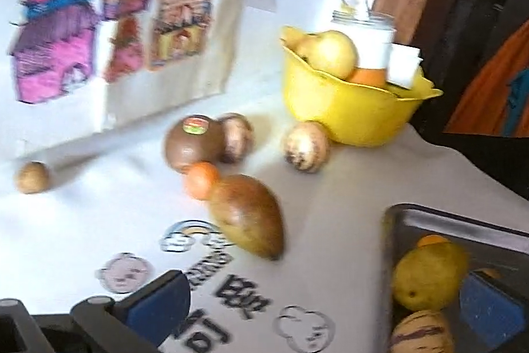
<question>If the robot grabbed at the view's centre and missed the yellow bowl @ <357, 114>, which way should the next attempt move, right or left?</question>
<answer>right</answer>
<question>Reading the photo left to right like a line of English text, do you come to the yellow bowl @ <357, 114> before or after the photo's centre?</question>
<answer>after</answer>
